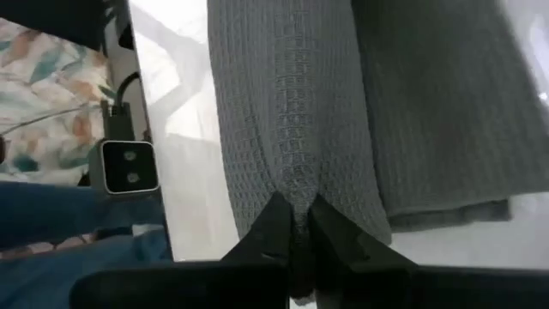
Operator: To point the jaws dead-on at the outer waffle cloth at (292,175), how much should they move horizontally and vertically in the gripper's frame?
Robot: Left 0.2 inches; up 0.6 inches
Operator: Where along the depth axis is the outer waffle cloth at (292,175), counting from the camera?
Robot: Approximately 3.9 inches
